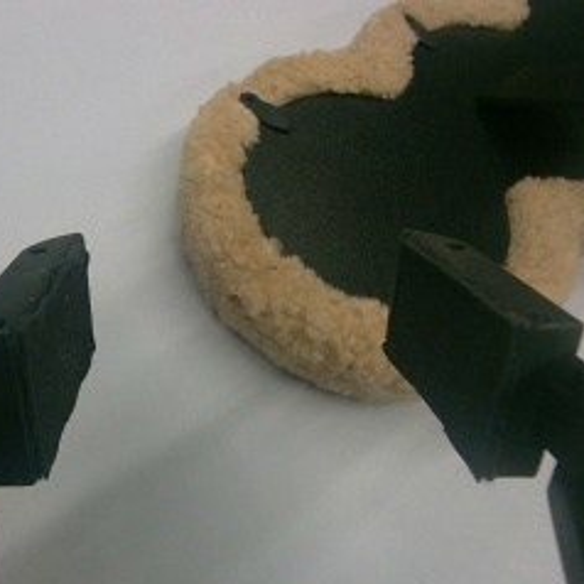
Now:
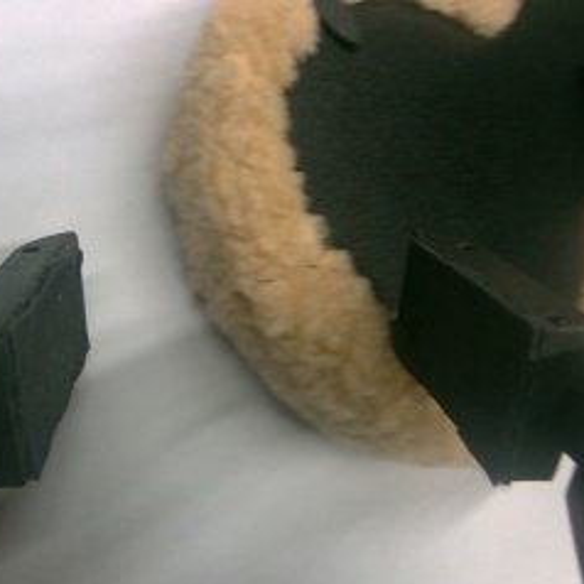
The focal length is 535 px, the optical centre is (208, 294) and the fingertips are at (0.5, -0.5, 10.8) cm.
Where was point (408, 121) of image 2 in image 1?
[336, 167]
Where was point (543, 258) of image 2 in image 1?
[470, 235]
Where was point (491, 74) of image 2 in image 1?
[401, 122]
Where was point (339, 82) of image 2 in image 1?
[280, 154]
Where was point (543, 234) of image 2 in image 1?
[465, 218]
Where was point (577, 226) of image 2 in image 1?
[496, 208]
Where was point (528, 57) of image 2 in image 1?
[430, 104]
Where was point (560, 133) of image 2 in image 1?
[468, 148]
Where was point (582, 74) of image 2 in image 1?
[481, 104]
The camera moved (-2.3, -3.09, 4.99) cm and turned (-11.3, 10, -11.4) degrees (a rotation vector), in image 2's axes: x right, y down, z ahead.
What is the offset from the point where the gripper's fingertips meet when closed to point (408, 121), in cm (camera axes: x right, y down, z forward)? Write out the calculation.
In image 1: (336, 167)
Lens distortion: small
Without the rotation = (336, 167) rotated by (11.3, -10, 11.4) degrees = (279, 75)
Parallax in x = 279 - 408 = -129 px
Pixels from centre = 279 - 208 = 71 px
Depth = (focal length × move right - pixels from centre × move ahead) / parallax = (535 × (-2.3) - 71 × 4.99) / (-129) = (-1230.5 - 354.29) / (-129) = -1584.79 / (-129) = 12.3 cm
Right of the camera = (x - centre x) × depth / focal length = (408 - 208) × 12.3 / 535 = 4.6 cm
Down from the camera = (y - centre y) × depth / focal length = (121 - 294) × 12.3 / 535 = -4.0 cm
From the fingertips = (right, down, depth) - fingertips = (4.6, -4.0, 12.3) - (0.5, -0.5, 10.8) = (4.1, -3.5, 1.5) cm
Between the fingers? no
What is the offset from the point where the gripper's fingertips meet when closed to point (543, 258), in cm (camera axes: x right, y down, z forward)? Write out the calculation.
In image 1: (470, 235)
Lens distortion: small
Without the rotation = (470, 235) rotated by (11.3, -10, 11.4) degrees = (385, 176)
Parallax in x = 385 - 543 = -158 px
Pixels from centre = 385 - 208 = 177 px
Depth = (focal length × move right - pixels from centre × move ahead) / parallax = (535 × (-2.3) - 177 × 4.99) / (-158) = (-1230.5 - 883.23) / (-158) = -2113.73 / (-158) = 13.4 cm
Right of the camera = (x - centre x) × depth / focal length = (543 - 208) × 13.4 / 535 = 8.4 cm
Down from the camera = (y - centre y) × depth / focal length = (258 - 294) × 13.4 / 535 = -0.9 cm
From the fingertips = (right, down, depth) - fingertips = (8.4, -0.9, 13.4) - (0.5, -0.5, 10.8) = (7.9, -0.4, 2.6) cm
Between the fingers? no
